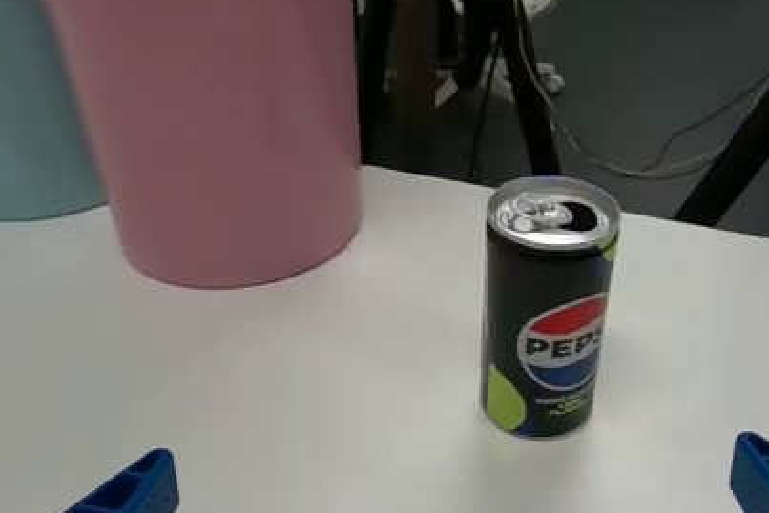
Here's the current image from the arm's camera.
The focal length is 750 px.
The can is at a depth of 29 centimeters.
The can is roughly 5 centimeters across.
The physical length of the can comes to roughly 11 centimeters.
